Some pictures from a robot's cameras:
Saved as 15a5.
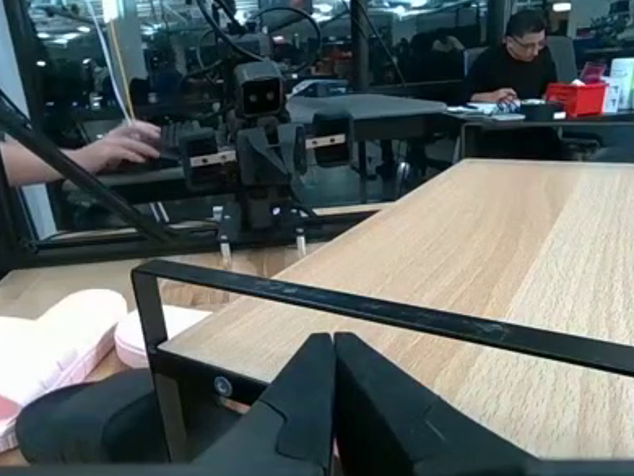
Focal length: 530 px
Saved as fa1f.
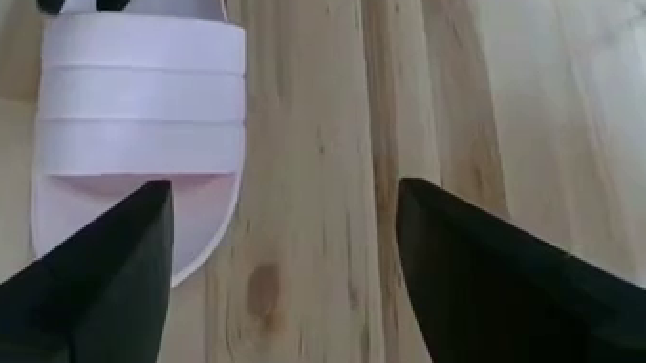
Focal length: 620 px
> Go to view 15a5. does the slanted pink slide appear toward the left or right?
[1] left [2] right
1
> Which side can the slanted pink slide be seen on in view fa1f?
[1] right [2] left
2
